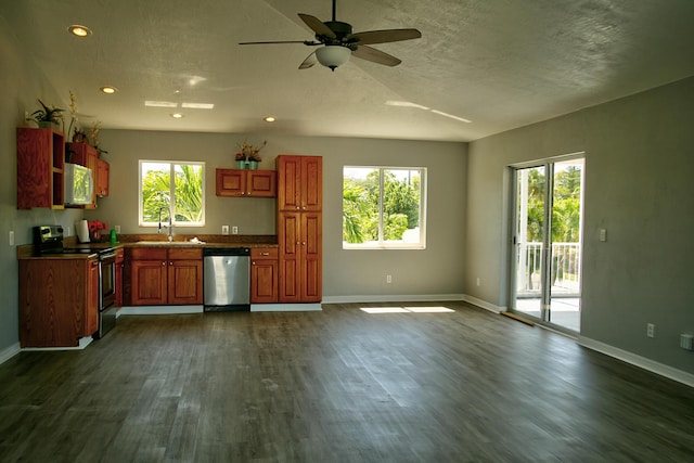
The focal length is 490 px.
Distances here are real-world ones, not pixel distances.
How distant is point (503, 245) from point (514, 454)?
14.7ft

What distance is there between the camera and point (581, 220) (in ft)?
17.7

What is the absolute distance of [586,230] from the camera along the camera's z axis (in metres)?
5.25

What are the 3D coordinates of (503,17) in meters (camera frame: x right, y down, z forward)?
(1.19, -1.62, 3.74)

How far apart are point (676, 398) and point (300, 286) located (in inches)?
181

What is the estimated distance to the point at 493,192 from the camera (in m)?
7.20

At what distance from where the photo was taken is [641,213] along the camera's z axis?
4582 millimetres

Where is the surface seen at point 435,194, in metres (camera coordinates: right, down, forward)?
(1.43, -0.60, 7.98)

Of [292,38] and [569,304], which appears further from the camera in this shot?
[569,304]

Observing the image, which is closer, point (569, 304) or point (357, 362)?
point (357, 362)

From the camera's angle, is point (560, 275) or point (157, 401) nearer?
point (157, 401)

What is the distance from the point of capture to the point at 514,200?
6906 mm

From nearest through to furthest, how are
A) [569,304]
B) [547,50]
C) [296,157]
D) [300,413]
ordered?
1. [300,413]
2. [547,50]
3. [569,304]
4. [296,157]

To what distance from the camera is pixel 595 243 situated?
5.12 metres

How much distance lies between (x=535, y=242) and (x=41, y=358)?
223 inches

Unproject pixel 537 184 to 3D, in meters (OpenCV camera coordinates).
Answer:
(2.46, -0.60, 6.36)

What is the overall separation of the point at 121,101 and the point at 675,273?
617 cm

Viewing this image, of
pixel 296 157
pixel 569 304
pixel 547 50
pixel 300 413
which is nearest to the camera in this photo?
pixel 300 413

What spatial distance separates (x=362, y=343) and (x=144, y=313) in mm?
3262

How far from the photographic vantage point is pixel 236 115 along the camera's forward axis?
21.5 ft

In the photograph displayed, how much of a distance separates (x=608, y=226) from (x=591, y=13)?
2.30 meters

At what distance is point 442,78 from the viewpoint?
17.3 feet

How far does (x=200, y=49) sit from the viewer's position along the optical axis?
16.2 feet
